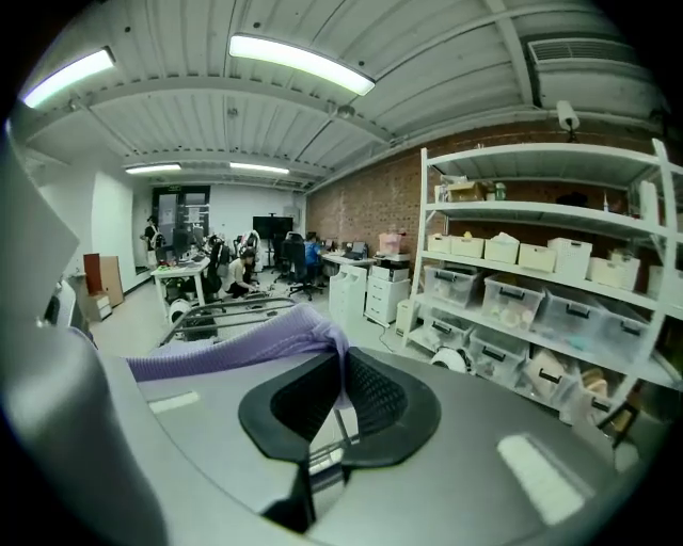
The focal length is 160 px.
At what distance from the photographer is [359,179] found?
2.97m

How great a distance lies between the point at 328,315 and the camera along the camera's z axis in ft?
7.52

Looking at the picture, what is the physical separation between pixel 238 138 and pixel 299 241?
88.31 inches

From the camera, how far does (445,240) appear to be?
1.22 meters

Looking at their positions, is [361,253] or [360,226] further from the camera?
[360,226]

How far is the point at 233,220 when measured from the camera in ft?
13.61

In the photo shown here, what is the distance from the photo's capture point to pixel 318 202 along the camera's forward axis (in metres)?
4.47

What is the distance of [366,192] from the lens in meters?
2.81

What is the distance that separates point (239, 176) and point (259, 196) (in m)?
0.86

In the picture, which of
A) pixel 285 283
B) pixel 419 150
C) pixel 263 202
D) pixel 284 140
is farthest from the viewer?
pixel 263 202

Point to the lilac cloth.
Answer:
(240, 346)

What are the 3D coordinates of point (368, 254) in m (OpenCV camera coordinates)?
(0.450, -0.259, 2.897)

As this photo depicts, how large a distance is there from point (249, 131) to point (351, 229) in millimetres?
2626

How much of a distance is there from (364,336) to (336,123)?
3029mm

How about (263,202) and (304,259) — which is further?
(263,202)

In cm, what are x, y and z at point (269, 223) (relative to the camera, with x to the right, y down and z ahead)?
(-227.7, -138.5, 459.4)

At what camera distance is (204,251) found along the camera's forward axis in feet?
7.48

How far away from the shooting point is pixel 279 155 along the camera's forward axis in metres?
2.94
